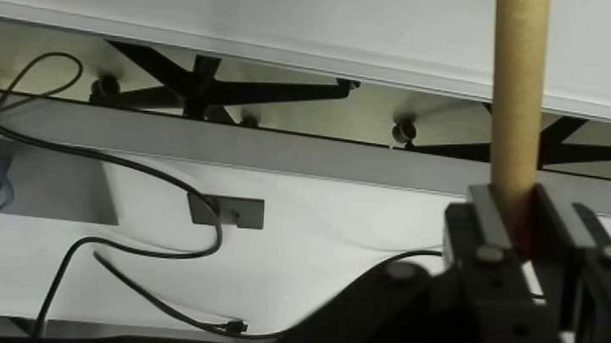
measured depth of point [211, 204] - 26.2 inches
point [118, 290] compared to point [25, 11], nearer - Point [25, 11]
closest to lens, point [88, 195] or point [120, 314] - Point [88, 195]
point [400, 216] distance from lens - 25.7 inches
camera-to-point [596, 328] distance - 4.7 inches
